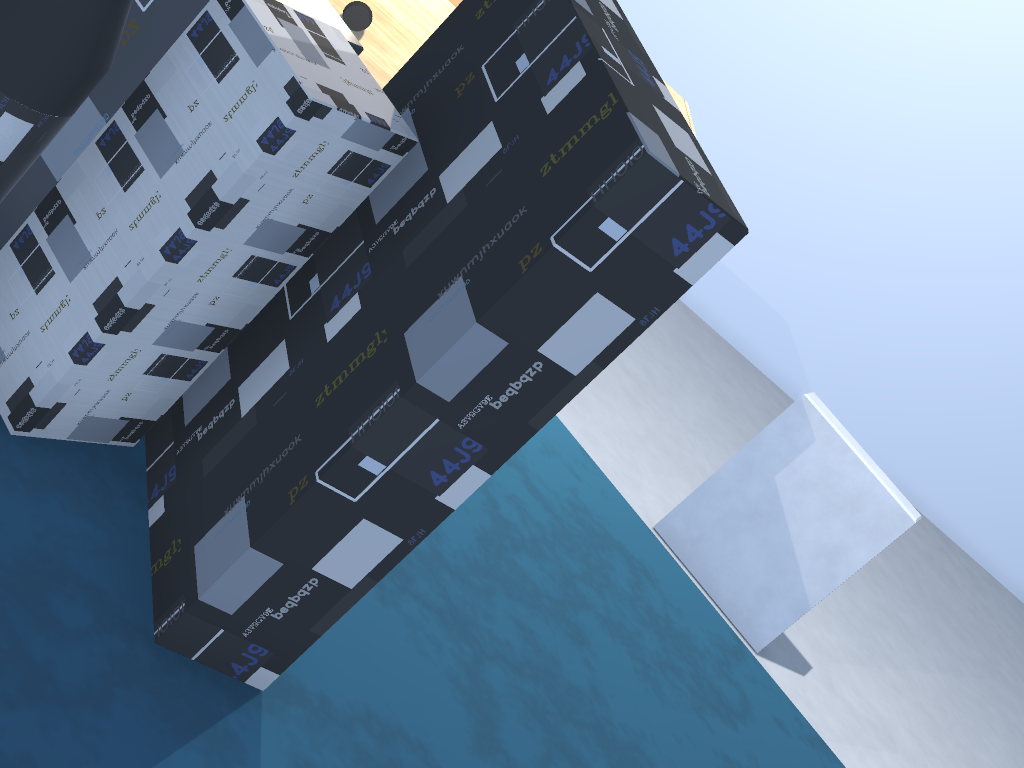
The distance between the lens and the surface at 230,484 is 66.9 cm.
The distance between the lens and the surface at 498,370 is 60.4 cm.
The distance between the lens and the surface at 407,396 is 60.3 cm.
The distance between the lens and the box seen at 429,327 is 61.1 cm.
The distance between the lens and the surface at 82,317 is 66.6 cm.
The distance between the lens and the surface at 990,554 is 443.0 cm.
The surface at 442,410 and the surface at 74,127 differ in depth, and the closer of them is the surface at 442,410.
